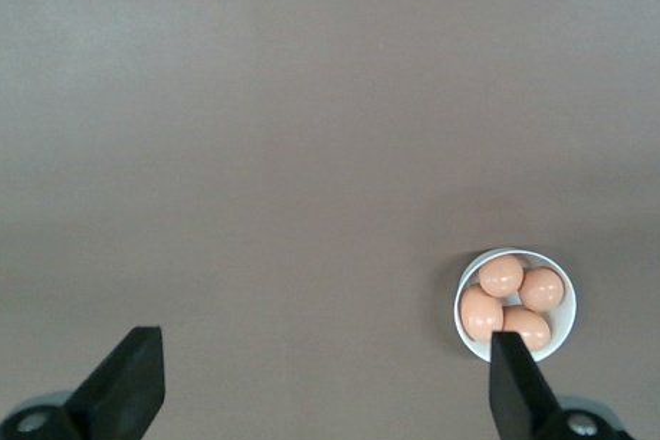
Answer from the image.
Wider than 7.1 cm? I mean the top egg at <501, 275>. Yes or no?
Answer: no
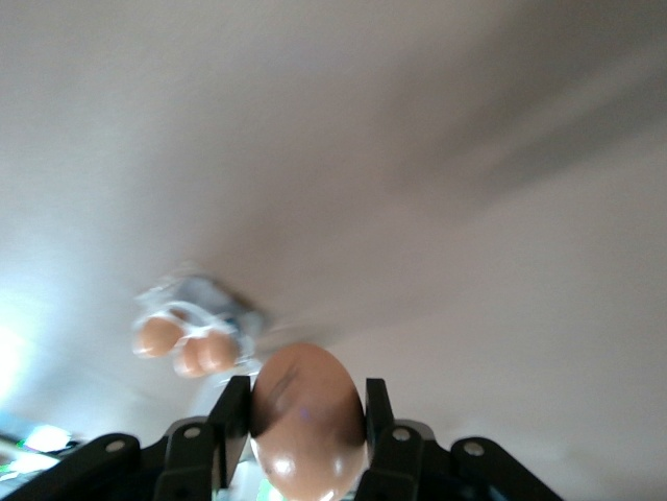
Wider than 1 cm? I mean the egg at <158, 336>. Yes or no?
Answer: yes
